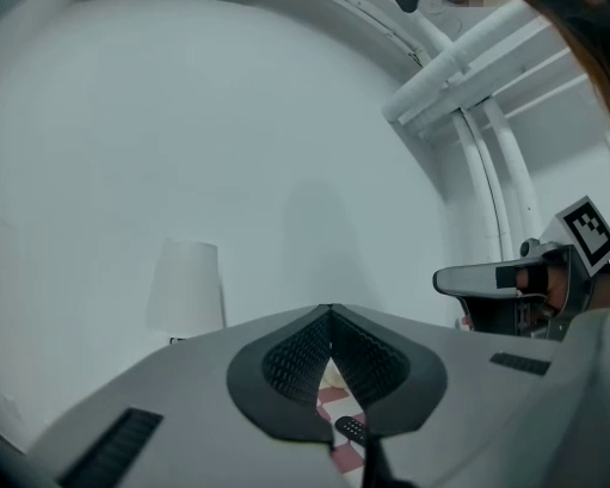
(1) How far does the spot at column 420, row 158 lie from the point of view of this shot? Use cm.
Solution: 90.7 centimeters.
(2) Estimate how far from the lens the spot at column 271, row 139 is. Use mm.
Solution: 568 millimeters.
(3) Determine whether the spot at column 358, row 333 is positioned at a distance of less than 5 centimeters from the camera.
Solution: No.
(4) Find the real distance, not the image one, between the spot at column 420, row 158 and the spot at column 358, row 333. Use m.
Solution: 1.223 meters.
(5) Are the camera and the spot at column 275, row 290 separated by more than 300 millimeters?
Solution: Yes.
